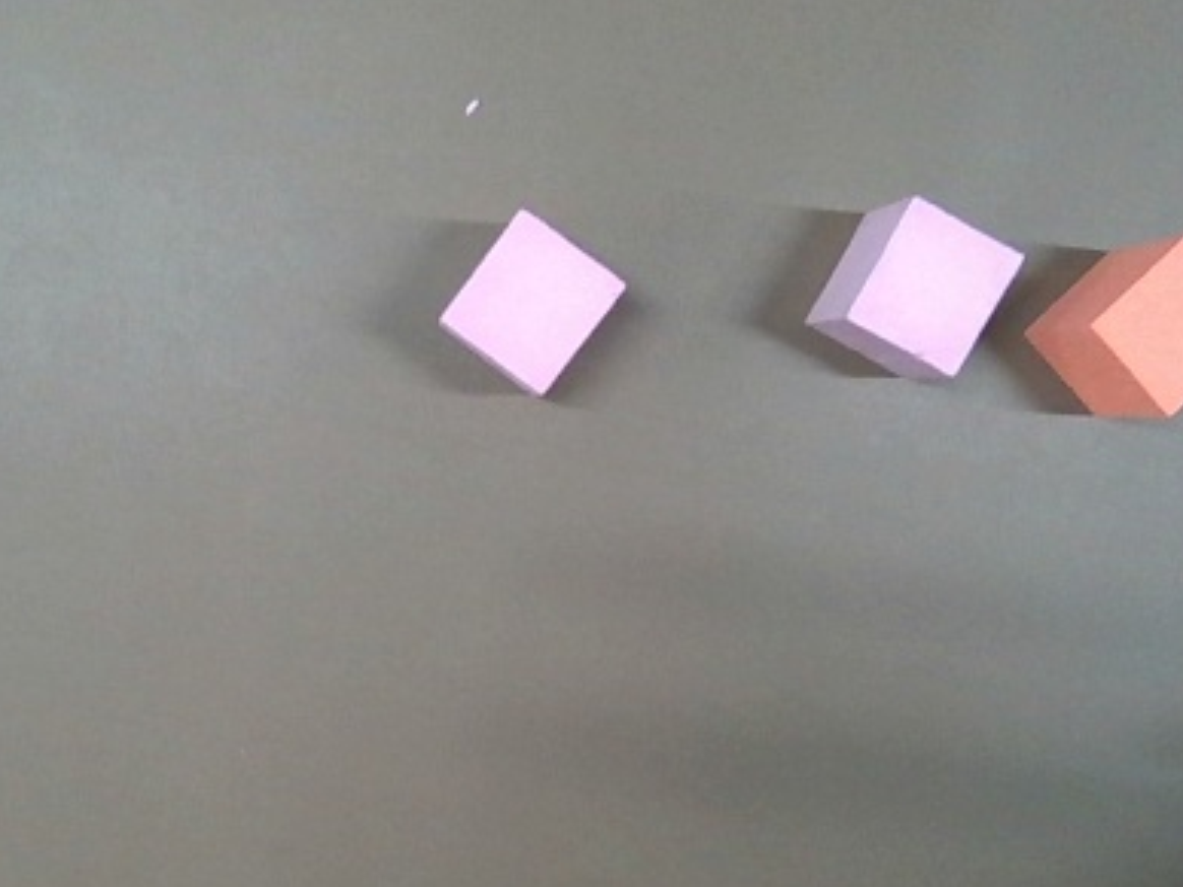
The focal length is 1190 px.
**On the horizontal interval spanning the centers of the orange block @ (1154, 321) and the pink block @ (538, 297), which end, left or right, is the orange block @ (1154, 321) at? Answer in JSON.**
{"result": "right"}

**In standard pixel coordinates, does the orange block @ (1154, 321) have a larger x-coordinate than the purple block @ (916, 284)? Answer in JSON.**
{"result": "yes"}

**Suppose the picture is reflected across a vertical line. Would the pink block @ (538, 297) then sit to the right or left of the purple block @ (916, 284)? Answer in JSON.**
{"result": "right"}

